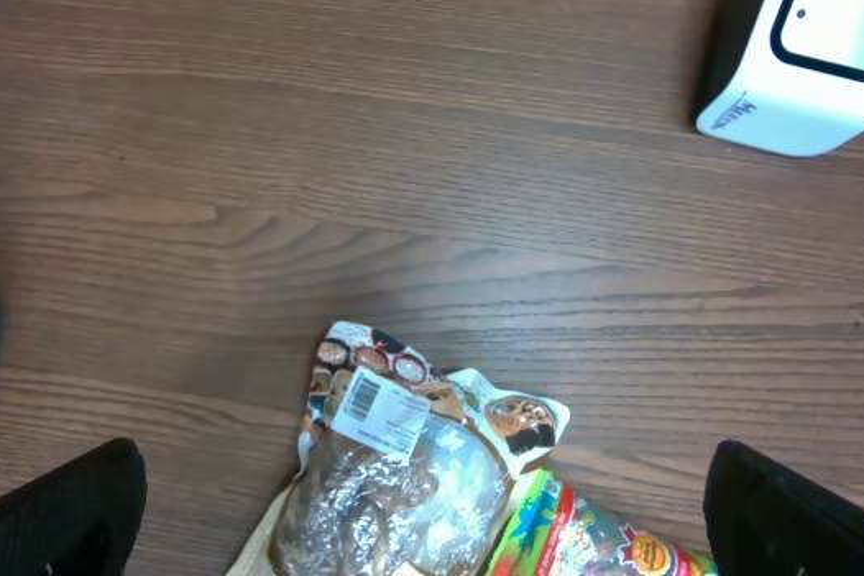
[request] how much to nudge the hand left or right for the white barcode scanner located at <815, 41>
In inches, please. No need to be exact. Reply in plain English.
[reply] The left/right displacement of the white barcode scanner located at <815, 41> relative to the tool tip is 9 inches right.
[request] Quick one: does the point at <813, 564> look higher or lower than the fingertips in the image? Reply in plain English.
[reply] The point at <813, 564> is lower in the image.
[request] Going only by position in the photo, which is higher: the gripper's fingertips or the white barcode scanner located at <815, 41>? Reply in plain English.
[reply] The white barcode scanner located at <815, 41> is higher in the photo.
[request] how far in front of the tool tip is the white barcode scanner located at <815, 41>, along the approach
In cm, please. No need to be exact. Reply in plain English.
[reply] Depth-wise, along the approach, the white barcode scanner located at <815, 41> lies in front of the fingers by 26 centimeters.
